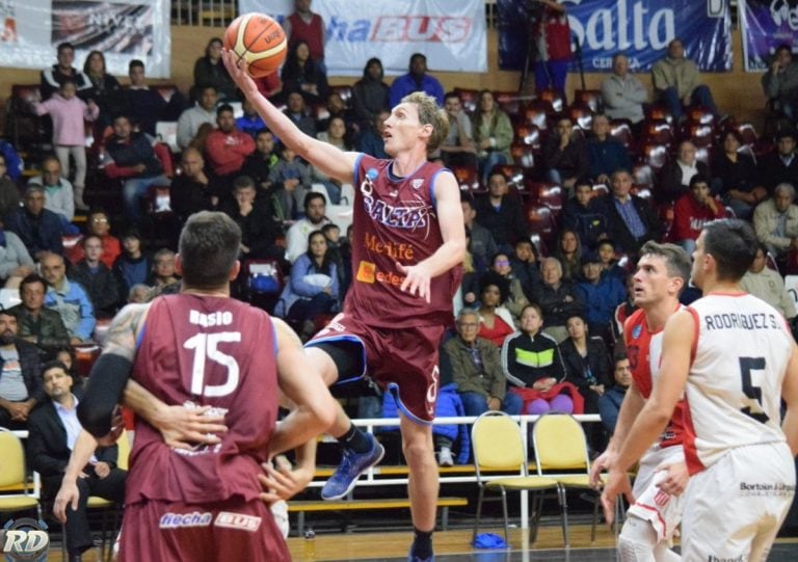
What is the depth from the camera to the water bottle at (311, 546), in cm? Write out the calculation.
Edges: (310, 528), (310, 558)
Real size across the line of sight ≈ 24.6 cm
Size in the image = 558 - 528 = 30 px
Focal length ≈ 1360 px
Distance = focal length × real size / size in the image = 1360 × 24.6 / 30 = 1115.2 cm
